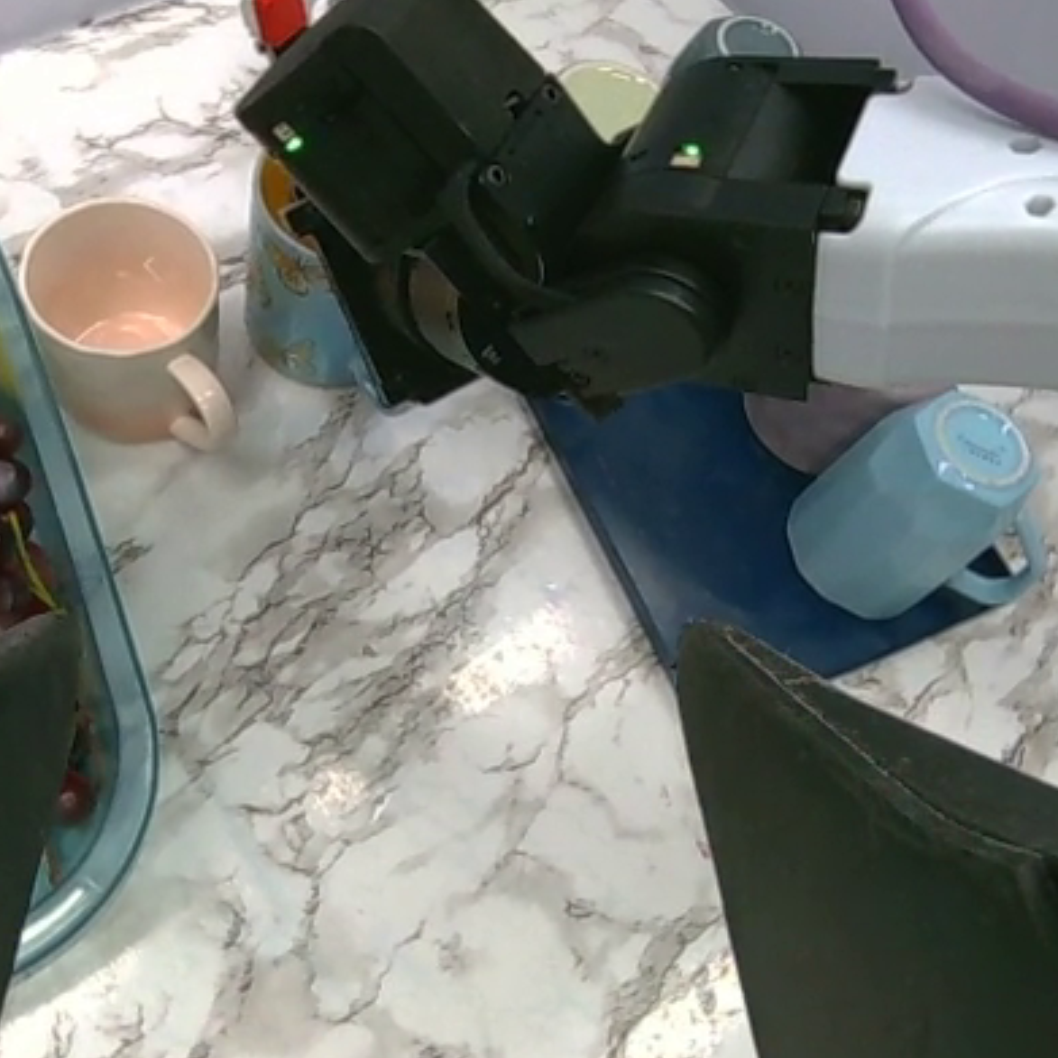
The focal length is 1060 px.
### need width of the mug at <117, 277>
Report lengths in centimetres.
7.9 centimetres

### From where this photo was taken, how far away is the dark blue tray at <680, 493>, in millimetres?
577 millimetres

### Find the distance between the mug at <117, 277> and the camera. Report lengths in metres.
0.516 metres

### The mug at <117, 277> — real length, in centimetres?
11.4 centimetres

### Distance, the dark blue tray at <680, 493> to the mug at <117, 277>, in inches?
12.4 inches

